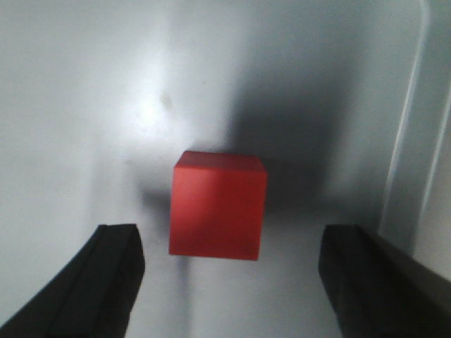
fingers to the red block forward along the gripper's pointing direction - 1.2 cm
the red block offset from gripper (L/R) - Left: 0.3 cm
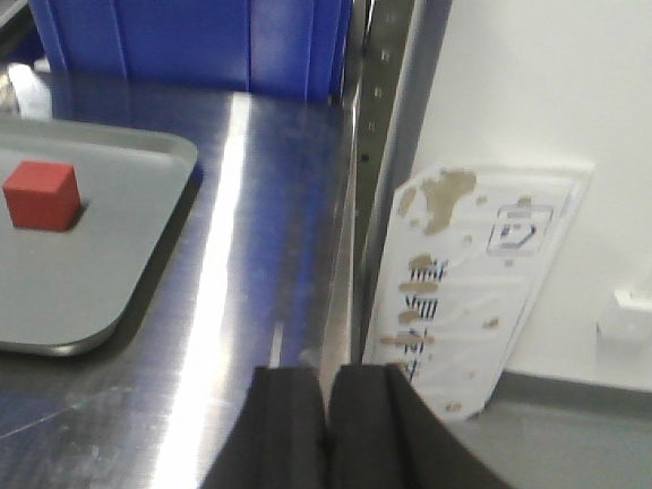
fingers to the red block forward along the gripper's pointing direction - 24.9 cm
the tray offset from gripper (L/R) - Left: 16.7 cm
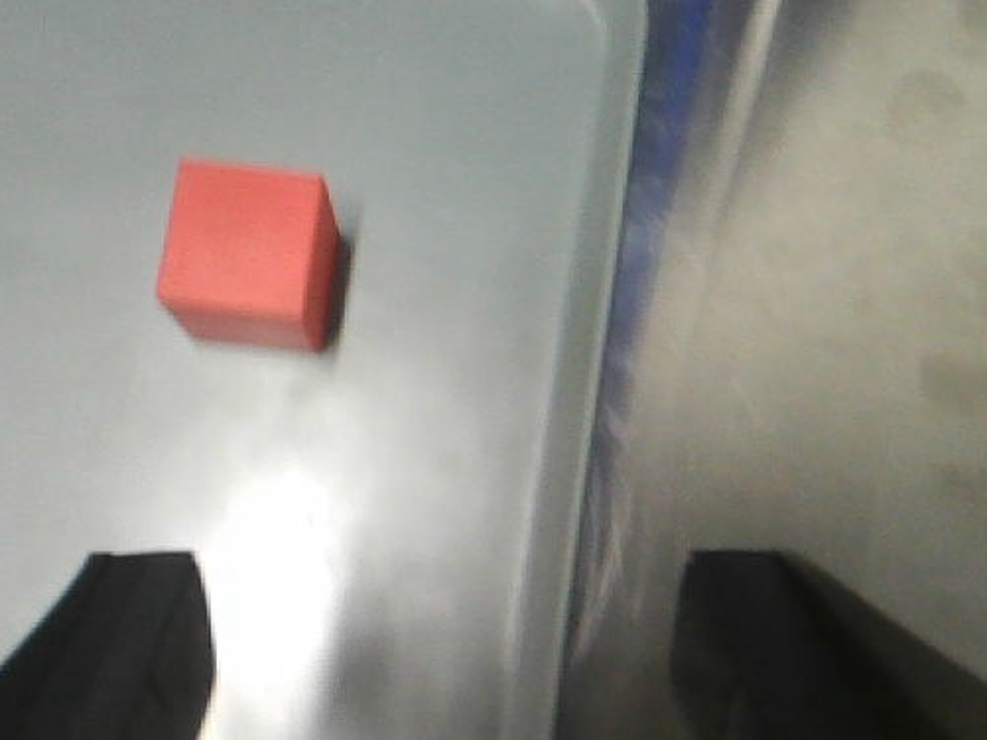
fingers to the tray forward along the gripper's pointing direction - 18.2 cm
the red block offset from gripper (L/R) - Left: 3.9 cm
